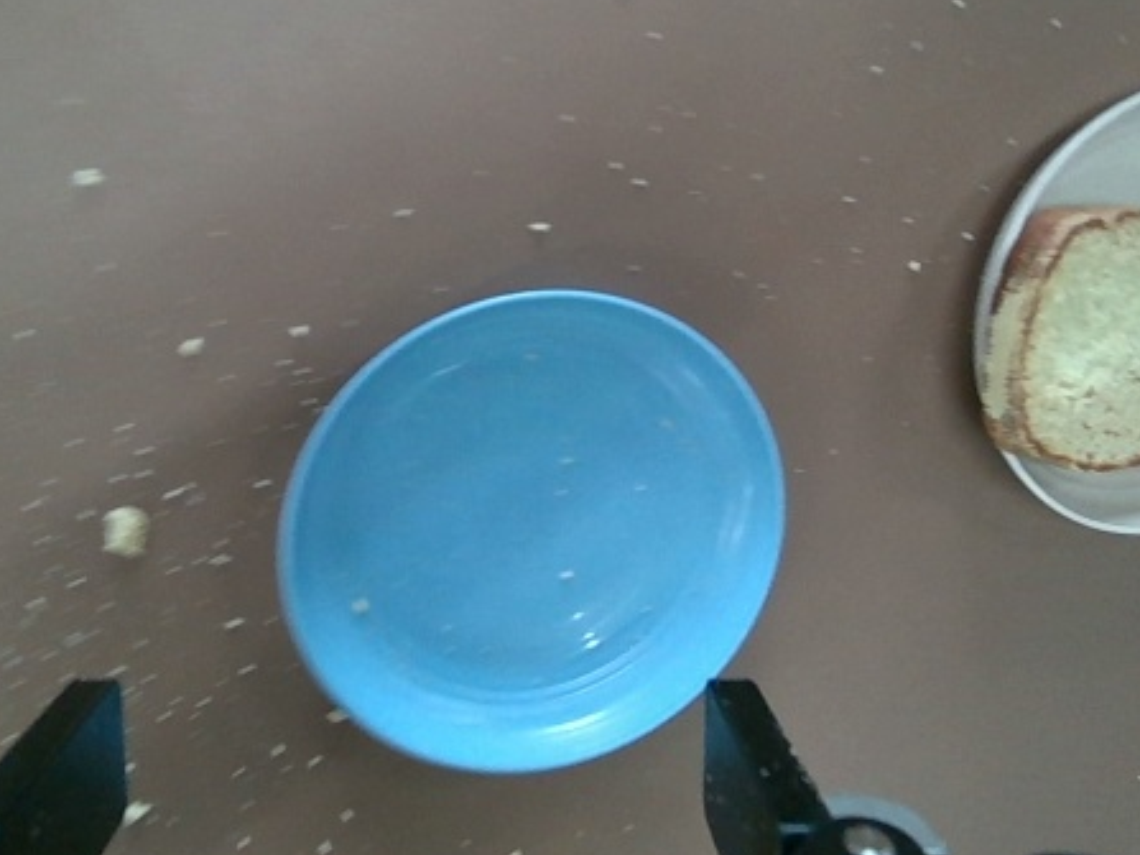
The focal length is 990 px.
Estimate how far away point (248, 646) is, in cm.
39.1
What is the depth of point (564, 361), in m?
0.38
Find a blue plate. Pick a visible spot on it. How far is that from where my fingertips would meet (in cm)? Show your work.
Where the fingertips would meet: pixel (418, 701), depth ≈ 16.4 cm
Blue plate: pixel (531, 532), depth ≈ 39.7 cm
Forward = object depth - fingertip depth = 39.7 - 16.4 = 23.3 cm
Right of the fingertips ≈ 3.1 cm
Down from the fingertips ≈ 2.0 cm
Total distance = √(forward² + right² + down²) = √(23.3² + 3.1² + 2.0²) = 23.6 cm
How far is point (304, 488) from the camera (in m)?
0.36
